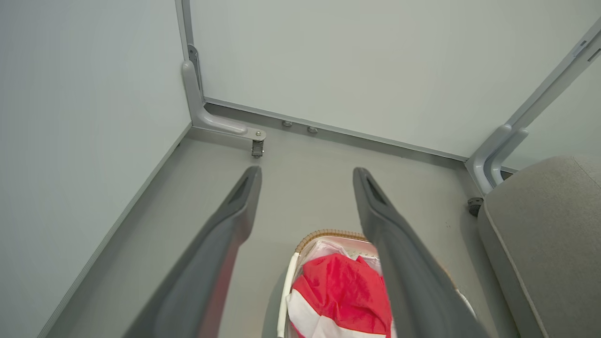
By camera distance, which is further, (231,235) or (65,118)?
(65,118)

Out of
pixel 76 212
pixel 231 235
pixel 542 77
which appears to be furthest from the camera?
pixel 542 77

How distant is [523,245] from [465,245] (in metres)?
0.175

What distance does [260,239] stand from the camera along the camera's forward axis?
1.768 ft

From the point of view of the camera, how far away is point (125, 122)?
15.21 inches

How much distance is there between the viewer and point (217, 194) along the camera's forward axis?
0.598 metres

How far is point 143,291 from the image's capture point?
0.425 meters

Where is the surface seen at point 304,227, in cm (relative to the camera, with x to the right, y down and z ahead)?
(0.6, 17.0, 58.1)

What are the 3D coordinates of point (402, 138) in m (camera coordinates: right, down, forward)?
(0.338, -0.075, 0.768)

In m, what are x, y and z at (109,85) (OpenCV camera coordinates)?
(-0.289, -0.113, 0.333)

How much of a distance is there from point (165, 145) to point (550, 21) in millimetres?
940

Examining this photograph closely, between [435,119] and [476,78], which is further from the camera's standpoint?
[435,119]

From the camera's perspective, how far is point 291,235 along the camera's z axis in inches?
22.03

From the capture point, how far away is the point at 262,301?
45.4cm

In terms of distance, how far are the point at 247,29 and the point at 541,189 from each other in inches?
30.24

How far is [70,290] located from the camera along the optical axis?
33.4 centimetres

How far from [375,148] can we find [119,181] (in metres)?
0.756

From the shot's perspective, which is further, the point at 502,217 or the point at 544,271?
the point at 502,217

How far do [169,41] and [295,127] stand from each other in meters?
0.478

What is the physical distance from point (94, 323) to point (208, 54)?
0.648 m

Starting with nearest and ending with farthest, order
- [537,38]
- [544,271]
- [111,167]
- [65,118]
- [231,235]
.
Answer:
[231,235] → [65,118] → [111,167] → [544,271] → [537,38]

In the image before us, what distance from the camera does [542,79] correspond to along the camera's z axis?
1.921 ft

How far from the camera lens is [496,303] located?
1.757 feet
